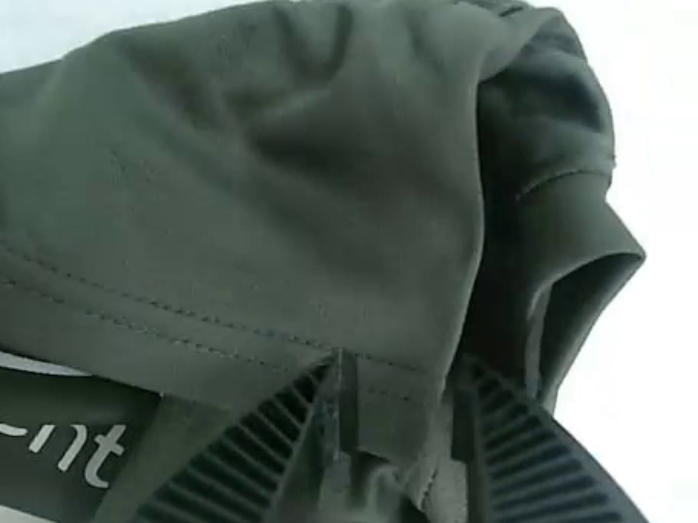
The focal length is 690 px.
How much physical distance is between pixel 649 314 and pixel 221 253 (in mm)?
102

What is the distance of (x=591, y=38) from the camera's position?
14.8 cm

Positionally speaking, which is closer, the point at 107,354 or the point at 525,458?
the point at 525,458

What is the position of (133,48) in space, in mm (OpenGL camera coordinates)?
(-43, 43, -145)

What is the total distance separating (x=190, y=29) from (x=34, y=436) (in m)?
0.104

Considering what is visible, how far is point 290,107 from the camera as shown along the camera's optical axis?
0.142m

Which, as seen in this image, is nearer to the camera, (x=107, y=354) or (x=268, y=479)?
(x=268, y=479)

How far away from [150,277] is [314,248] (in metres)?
0.036

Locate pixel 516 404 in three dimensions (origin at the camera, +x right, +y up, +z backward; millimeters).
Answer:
(28, -24, -111)

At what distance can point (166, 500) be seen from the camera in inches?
3.64

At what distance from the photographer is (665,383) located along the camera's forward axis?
168 millimetres

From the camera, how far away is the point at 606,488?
90 mm

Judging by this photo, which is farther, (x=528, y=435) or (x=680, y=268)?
(x=680, y=268)

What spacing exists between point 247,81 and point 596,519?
0.342ft

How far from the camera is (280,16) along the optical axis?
0.458ft

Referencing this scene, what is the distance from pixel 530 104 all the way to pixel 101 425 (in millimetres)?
124

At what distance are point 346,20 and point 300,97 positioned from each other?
0.68 inches

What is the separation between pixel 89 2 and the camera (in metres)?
0.157

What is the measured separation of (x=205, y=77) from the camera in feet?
0.472

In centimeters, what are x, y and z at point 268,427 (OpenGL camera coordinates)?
(-1.3, -2.7, -11.1)

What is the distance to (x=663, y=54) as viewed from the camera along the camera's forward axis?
5.80 inches
